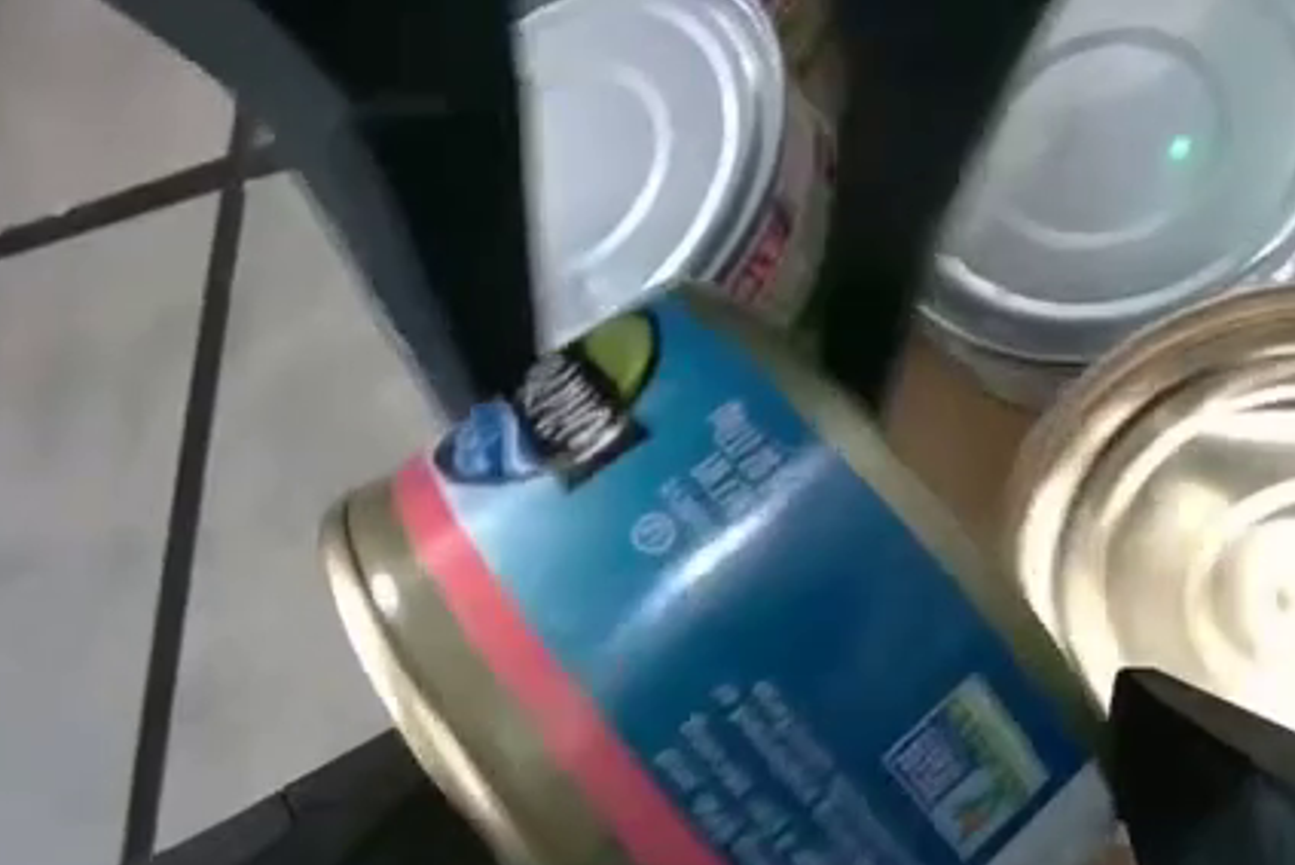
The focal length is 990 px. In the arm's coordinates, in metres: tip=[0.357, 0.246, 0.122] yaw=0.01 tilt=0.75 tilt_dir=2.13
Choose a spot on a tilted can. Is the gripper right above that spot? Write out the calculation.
Tilted can: at (740, 707)
Where the gripper would land: (837, 718)
Gap right in the picture ≈ 0.005 m (measured parallel to the ground, though from here the point appears left of the landing spot)
Gap up in the picture ≈ -0.002 m
Picture right, in the arm's axes = (cos(yaw), sin(yaw)) = (cos(0.01), sin(0.01)) = (1.000, 0.010)
Picture up, in the arm's axes = (-sin(yaw), cos(yaw)) = (-0.010, 1.000)
Move = gap right * picture right + gap up * picture up = 0.005 * (1.000, 0.010) + (-0.002) * (-0.010, 1.000) = (0.005, -0.002) m
Target = tip + move = (0.357, 0.246) + (0.005, -0.002) = (0.362, 0.244) m
Distance to move = sqrt(0.005^2 + (-0.002)^2) = 0.005 m
Lined up (within 0.02 m)? 0.005 < 0.02, so yes
